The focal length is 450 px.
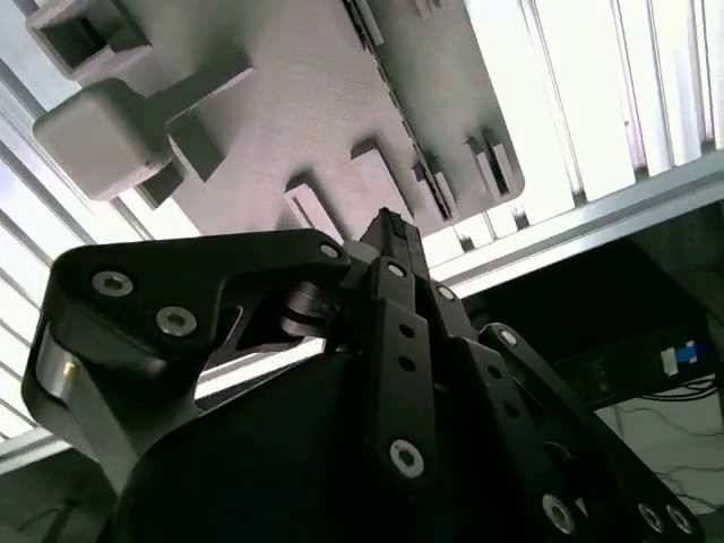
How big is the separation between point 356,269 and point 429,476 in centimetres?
6.8

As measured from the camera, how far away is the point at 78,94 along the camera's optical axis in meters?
0.125

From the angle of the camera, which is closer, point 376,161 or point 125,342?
point 125,342

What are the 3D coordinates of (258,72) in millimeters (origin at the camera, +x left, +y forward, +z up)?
(57, 249, 110)

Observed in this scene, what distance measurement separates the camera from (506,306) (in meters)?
1.261

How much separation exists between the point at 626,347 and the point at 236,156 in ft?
3.154

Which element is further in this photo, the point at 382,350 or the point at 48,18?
the point at 48,18

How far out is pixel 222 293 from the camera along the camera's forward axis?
0.086 meters

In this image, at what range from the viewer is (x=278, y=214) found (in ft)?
0.973

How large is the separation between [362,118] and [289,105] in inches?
1.70

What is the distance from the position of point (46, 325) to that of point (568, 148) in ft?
0.928

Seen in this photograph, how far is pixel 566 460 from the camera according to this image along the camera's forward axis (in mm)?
88

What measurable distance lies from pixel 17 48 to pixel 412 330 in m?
0.290

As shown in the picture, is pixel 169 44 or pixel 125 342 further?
pixel 169 44

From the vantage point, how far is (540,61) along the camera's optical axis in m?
0.248

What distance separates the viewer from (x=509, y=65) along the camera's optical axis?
0.249 metres

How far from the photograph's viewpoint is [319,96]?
10.06 inches

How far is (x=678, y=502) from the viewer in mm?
84

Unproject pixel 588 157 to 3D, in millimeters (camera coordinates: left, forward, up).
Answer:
(-143, 278, 69)

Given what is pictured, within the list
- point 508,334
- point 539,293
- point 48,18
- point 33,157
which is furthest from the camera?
point 539,293

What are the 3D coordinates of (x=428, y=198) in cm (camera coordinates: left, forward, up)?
(-4.0, 26.5, 4.1)

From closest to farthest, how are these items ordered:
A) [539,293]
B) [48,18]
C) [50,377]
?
[50,377] → [48,18] → [539,293]

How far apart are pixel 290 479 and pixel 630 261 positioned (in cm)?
124.1
